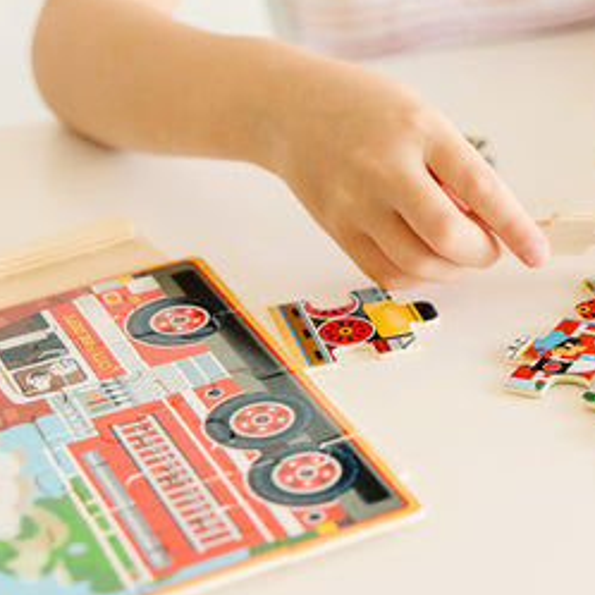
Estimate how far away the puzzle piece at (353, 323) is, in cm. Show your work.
Endpoints: (282, 339), (438, 311)
Real span: about 7.5 cm
Span in the image = sqrt((438 - 282)^2 + (339 - 311)^2) = 158 px
Focal length: about 1480 px
Distance from the camera = focal length * real span / span in the image = 1480 * 7.5 / 158 = 70.3 cm
